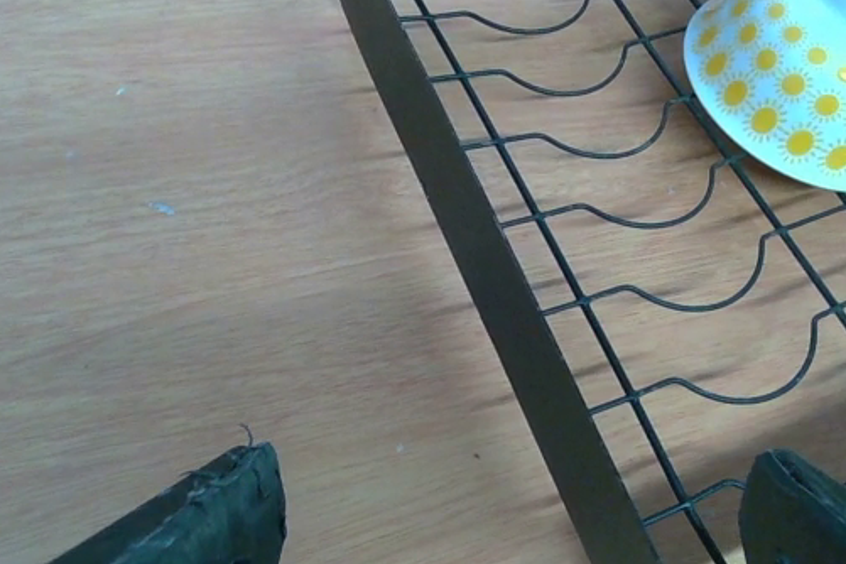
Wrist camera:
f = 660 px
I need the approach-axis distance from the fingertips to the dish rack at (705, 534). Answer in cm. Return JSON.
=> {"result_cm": 7.9}
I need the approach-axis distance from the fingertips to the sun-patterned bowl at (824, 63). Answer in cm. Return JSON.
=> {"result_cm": 18.1}
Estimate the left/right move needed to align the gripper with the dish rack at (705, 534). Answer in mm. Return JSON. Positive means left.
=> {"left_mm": -61}
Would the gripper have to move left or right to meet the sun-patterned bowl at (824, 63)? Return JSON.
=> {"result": "right"}
